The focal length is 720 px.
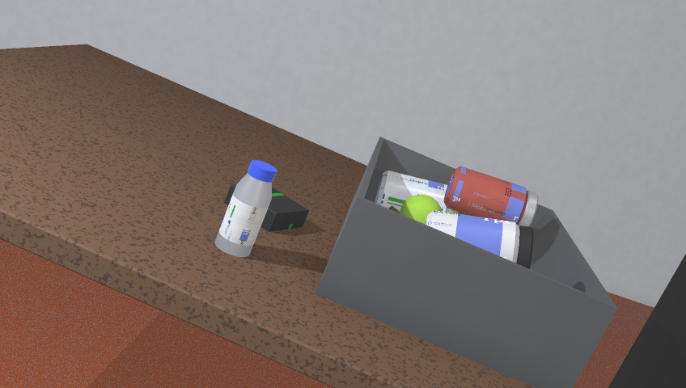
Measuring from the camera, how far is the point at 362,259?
0.783 metres

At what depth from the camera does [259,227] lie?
81.0 centimetres

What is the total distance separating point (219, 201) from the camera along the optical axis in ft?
3.108

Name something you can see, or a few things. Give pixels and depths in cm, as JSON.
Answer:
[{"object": "jar", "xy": [489, 197], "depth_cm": 100.9}]

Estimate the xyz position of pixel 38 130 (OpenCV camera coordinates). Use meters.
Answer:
(-0.391, -0.082, 0.927)

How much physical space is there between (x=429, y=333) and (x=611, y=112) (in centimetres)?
427.2

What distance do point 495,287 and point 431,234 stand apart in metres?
0.090

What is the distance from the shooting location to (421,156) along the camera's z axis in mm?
1145

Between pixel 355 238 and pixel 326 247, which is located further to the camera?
pixel 326 247

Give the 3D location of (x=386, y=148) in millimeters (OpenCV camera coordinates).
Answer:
(69, -73, 1148)

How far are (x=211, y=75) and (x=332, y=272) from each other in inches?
141.33

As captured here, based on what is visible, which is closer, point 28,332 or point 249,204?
point 249,204

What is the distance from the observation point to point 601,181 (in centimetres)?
483.9

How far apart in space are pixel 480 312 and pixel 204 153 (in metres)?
0.532

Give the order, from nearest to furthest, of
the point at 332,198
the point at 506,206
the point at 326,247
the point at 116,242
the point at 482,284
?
the point at 116,242
the point at 482,284
the point at 326,247
the point at 506,206
the point at 332,198

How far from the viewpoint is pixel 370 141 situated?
449.8cm

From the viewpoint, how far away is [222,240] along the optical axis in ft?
2.637

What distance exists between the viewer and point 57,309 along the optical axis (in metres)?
2.273
